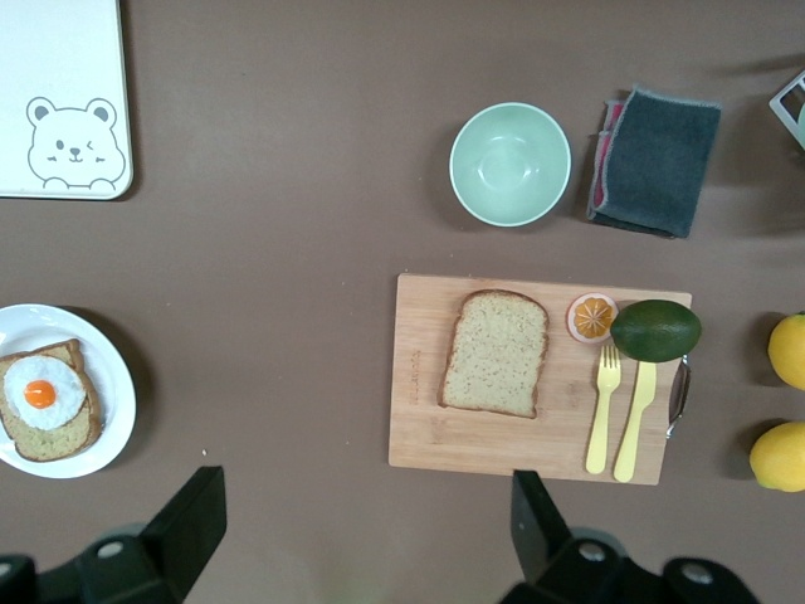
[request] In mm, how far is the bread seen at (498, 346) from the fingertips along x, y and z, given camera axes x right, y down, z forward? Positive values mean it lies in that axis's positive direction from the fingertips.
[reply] (116, -12, 385)
